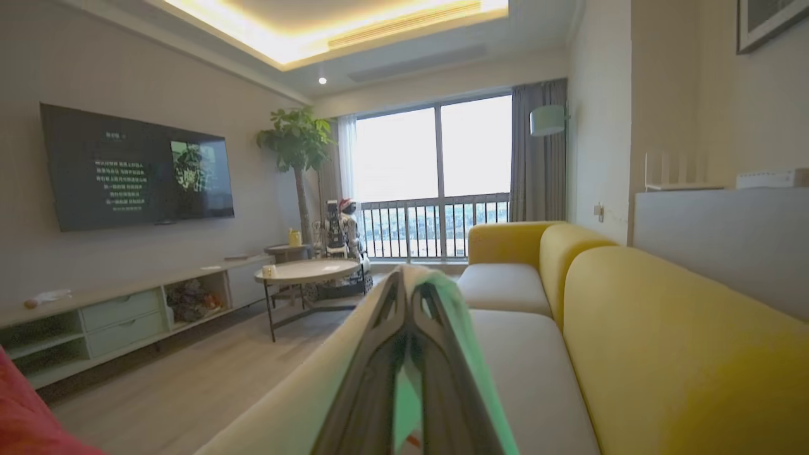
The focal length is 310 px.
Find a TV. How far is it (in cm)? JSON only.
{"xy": [139, 171], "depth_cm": 208.5}
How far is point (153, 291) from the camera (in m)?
1.921
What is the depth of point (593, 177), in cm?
202.2
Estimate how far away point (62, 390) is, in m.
1.660
